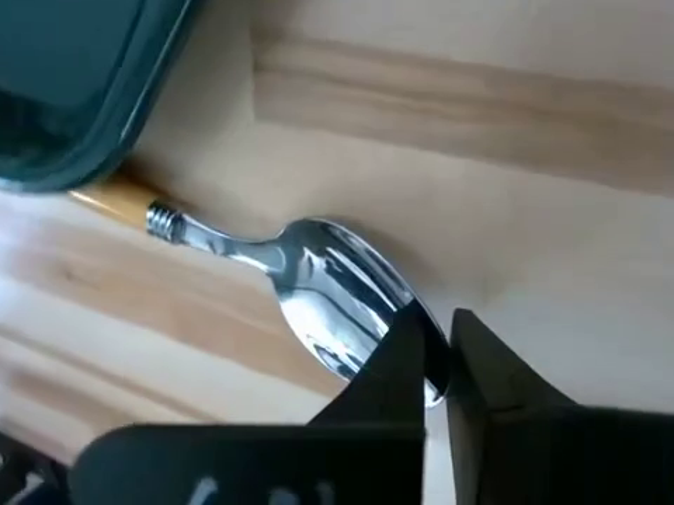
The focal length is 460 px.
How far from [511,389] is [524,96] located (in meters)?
0.062

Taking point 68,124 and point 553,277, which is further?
point 68,124

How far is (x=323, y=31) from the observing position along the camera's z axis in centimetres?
10.3

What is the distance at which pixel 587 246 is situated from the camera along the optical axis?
10.1 centimetres

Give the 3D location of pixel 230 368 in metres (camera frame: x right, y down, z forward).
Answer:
(-0.039, 0.044, 0.173)

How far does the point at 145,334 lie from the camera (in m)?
0.184

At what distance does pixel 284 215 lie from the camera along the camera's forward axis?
0.428 ft

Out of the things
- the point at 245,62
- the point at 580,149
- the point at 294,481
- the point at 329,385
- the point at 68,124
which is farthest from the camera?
the point at 329,385

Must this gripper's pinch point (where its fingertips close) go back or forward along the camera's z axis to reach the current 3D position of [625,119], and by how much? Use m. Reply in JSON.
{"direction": "back", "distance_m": 0.021}

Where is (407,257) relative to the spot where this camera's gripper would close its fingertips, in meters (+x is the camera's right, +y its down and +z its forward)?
(0.000, -0.018, 0.012)

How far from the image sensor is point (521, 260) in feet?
0.356

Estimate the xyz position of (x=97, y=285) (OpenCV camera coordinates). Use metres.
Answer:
(-0.092, 0.013, 0.181)

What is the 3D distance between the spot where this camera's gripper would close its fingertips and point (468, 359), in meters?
0.032

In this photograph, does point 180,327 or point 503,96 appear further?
point 180,327

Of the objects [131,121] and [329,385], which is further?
[329,385]

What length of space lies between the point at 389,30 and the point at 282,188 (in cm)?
5.0

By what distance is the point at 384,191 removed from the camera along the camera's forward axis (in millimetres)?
115

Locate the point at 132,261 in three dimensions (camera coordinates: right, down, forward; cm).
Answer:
(-7.2, 0.3, 16.6)

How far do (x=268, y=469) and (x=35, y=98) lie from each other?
15.4 centimetres

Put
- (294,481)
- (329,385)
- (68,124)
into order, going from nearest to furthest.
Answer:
(294,481)
(68,124)
(329,385)

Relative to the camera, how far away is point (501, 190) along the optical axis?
0.103 meters

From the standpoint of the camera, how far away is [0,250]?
196 mm

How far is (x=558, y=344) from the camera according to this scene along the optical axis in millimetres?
114

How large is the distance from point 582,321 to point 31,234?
195 mm

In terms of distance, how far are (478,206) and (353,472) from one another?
0.086 m

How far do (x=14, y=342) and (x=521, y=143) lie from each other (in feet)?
0.811

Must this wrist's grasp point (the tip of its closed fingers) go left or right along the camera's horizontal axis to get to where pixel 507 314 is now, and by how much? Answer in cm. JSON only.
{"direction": "right", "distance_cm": 2.6}
